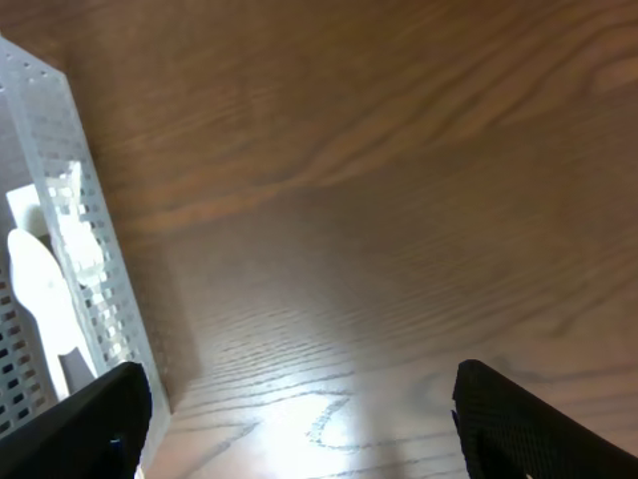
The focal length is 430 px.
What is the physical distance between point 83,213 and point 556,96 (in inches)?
14.88

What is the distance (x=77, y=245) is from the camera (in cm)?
30.1

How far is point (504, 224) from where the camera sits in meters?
0.354

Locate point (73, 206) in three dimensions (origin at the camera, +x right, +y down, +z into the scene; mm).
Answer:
(-185, -25, 313)

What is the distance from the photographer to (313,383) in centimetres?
37.4

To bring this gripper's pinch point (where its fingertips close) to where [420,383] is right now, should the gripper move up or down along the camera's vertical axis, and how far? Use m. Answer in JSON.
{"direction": "down", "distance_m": 0.088}

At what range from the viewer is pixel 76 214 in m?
0.315

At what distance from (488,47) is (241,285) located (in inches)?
10.77

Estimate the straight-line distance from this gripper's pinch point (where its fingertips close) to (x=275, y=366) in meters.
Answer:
0.291

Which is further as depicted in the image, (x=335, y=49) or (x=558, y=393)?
(x=558, y=393)

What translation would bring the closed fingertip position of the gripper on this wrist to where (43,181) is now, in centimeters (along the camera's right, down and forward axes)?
(-17.5, -7.2, 17.6)

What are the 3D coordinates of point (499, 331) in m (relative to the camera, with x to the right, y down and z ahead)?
(0.148, 0.076, 0.364)

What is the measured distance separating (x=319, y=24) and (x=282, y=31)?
0.098 ft

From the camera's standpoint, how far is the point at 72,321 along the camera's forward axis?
1.182 ft

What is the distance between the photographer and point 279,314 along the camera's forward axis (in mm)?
368

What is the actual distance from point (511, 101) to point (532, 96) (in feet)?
0.053

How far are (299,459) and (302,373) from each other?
8.1 cm

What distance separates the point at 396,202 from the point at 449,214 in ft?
0.143

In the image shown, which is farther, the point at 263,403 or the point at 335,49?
the point at 263,403

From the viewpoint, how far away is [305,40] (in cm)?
34.1

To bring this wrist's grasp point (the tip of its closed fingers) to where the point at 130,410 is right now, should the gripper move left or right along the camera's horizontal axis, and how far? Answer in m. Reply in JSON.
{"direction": "left", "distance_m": 0.032}

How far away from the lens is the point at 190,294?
0.369 metres

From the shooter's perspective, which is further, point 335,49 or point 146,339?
point 146,339

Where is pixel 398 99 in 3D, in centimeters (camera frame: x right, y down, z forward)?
(6.2, -11.1, 34.5)

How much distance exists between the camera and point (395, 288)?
1.189ft
